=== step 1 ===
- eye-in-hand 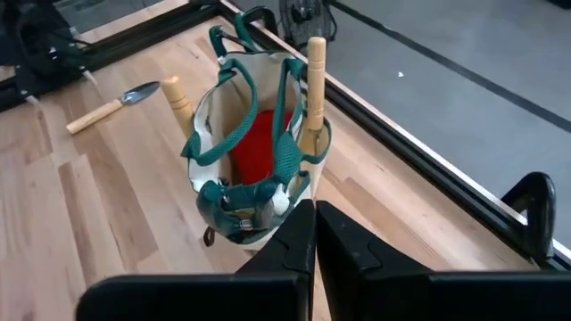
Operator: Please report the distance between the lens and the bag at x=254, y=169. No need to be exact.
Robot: 338mm
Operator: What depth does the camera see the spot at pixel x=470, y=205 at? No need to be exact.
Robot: 337mm
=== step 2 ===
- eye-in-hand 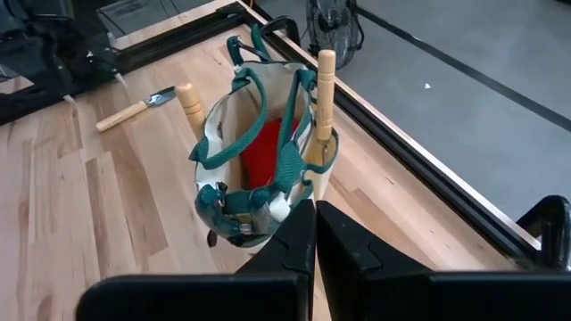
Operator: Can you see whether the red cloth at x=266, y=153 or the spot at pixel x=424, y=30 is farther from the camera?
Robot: The spot at pixel x=424, y=30
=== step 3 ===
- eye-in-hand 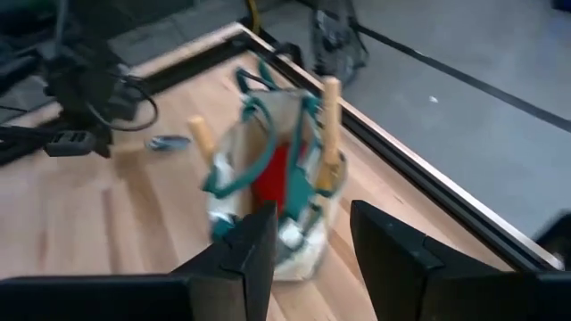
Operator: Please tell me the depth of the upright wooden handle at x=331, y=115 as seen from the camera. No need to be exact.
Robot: 296mm
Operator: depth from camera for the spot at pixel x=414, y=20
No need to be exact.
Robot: 2340mm
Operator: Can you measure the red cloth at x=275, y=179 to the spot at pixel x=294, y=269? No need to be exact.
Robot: 123mm
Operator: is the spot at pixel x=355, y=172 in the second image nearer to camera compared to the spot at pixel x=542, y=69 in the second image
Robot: Yes
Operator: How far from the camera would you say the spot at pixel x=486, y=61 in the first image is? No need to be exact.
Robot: 1721mm
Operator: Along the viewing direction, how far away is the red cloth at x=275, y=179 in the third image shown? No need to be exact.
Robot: 364mm
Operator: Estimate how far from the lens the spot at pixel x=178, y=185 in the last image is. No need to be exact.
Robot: 476mm
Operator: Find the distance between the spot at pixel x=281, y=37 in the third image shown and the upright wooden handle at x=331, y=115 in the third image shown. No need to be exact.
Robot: 2527mm
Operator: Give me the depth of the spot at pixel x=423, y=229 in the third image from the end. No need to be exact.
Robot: 333mm
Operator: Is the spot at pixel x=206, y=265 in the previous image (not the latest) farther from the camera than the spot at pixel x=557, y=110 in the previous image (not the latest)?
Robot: No
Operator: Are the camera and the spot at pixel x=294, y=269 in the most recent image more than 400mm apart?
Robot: No
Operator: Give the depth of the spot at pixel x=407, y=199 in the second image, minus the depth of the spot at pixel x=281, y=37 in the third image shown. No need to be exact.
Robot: -2220mm
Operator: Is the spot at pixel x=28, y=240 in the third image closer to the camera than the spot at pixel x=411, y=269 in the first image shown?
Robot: No
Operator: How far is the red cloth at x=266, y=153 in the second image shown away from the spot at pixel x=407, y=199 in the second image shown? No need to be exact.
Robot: 187mm
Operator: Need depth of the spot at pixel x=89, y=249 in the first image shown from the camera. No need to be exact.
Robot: 363mm
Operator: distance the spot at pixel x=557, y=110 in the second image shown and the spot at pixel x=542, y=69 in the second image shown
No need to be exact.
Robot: 335mm
